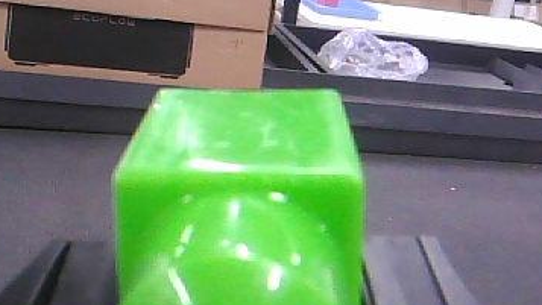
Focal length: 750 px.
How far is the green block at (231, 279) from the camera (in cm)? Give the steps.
True size ≈ 3.0 cm
Edge pixels: (117, 277), (362, 283)
Size in pixels = √((362 - 117)² + (283 - 277)²) = 245 px
Distance = focal length · true size / size in pixels = 750 · 3.0 / 245 = 9.2 cm
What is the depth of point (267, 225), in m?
0.09
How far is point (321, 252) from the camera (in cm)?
8.9
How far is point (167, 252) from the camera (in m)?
0.09
